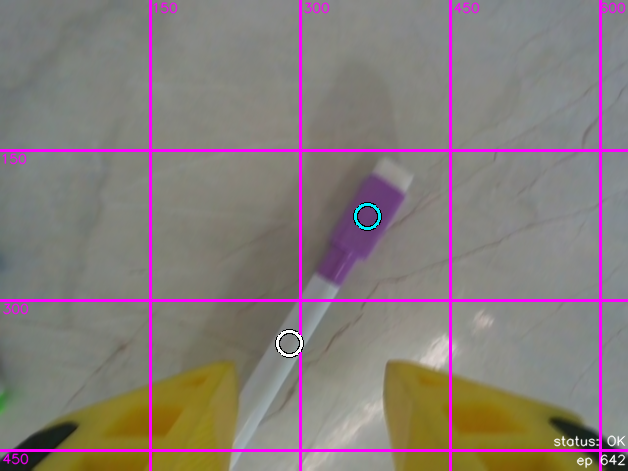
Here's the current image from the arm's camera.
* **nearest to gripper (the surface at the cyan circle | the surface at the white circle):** the surface at the white circle
